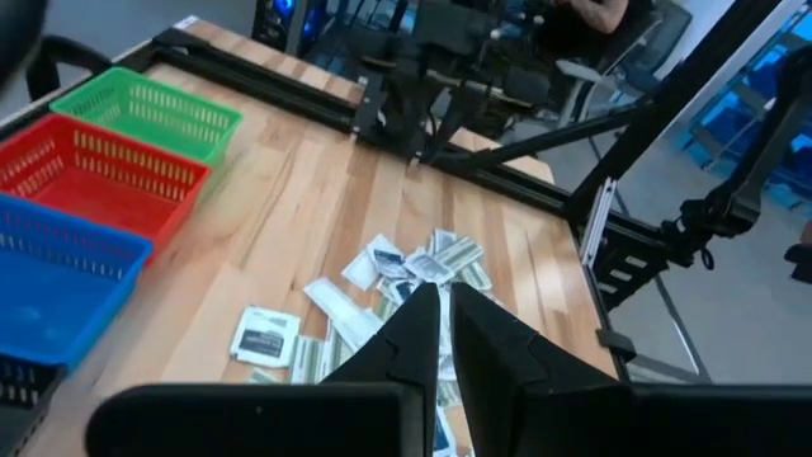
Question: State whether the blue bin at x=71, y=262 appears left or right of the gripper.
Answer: I'm going with left.

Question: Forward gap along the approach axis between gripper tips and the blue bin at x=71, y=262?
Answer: 22cm ahead.

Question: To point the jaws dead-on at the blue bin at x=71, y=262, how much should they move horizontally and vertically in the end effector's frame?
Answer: The gripper should go 30cm to the left and 9cm down.

